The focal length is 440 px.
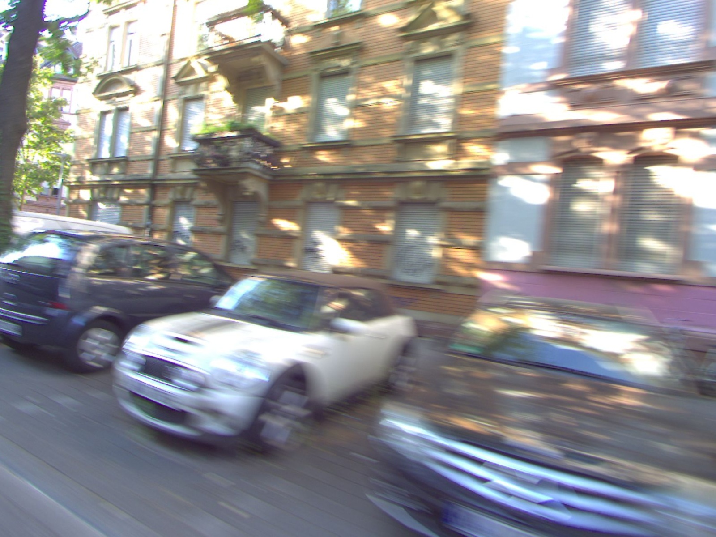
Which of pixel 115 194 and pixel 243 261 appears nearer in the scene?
pixel 243 261

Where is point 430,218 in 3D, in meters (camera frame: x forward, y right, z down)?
(10.74, 1.73, -1.15)

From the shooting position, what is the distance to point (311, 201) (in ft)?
40.1

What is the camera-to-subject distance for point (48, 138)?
22459mm

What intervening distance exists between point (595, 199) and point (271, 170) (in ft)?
27.3

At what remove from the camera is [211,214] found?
14.1 metres

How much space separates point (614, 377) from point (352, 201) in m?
9.06

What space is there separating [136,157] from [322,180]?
8.36m

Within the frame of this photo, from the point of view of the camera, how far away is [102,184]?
54.4 feet

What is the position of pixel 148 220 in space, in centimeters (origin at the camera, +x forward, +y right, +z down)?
(1535, -741, -163)

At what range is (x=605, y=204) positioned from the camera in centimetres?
890

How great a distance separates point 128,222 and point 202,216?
3.76m

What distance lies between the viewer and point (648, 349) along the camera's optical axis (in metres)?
3.30

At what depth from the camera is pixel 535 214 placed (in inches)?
367

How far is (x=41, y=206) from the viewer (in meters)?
38.8

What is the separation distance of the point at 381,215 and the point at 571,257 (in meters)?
4.38

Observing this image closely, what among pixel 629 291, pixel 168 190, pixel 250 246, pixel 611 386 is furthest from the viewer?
pixel 168 190

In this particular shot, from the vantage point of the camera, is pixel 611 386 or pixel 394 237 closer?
pixel 611 386

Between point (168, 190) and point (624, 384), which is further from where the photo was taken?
point (168, 190)

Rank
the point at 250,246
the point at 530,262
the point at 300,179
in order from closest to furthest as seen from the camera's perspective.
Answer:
the point at 530,262
the point at 300,179
the point at 250,246

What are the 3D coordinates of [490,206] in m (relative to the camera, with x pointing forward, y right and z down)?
(9.91, 2.90, -1.32)

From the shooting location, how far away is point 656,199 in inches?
336

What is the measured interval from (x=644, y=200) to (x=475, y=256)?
326 centimetres
